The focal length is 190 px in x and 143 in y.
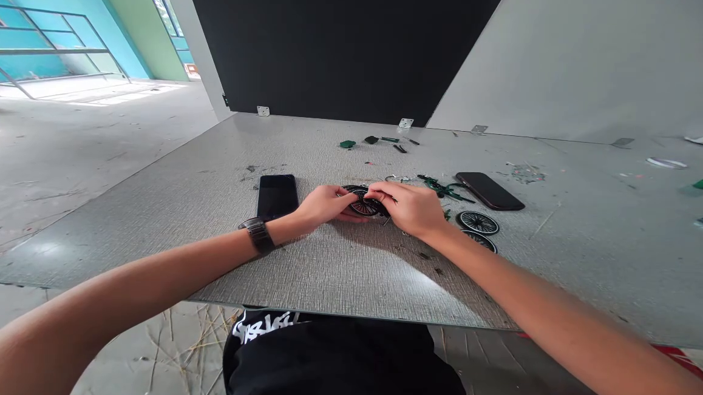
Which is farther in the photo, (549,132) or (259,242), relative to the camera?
(549,132)

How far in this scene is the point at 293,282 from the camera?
23.4 cm

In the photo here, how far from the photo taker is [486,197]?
0.46 meters

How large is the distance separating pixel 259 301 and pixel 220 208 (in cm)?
21.3

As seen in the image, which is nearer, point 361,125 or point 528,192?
point 528,192

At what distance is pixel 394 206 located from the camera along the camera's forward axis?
0.29 m

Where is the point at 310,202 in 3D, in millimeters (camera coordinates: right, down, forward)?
(-61, 10, 266)

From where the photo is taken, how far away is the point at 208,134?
54.6 cm

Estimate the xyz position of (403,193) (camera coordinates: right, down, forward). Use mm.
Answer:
(67, -7, 268)

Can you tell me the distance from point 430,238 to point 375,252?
0.08 m

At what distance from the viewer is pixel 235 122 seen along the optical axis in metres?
0.65

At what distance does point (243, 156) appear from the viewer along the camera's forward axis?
458mm

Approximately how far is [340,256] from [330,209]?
0.10 metres

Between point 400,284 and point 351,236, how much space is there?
10.7 cm

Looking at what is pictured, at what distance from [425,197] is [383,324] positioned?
1.180ft

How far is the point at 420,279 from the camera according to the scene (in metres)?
0.28

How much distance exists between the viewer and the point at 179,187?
0.33 metres

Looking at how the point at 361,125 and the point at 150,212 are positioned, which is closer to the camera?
the point at 150,212

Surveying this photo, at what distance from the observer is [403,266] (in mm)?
286

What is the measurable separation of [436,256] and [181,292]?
341 mm

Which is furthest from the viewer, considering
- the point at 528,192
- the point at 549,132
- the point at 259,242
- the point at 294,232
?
the point at 549,132

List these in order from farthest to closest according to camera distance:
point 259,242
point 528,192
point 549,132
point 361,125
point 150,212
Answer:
point 549,132, point 361,125, point 528,192, point 150,212, point 259,242

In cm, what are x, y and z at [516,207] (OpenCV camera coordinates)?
(33.5, 2.7, 45.1)
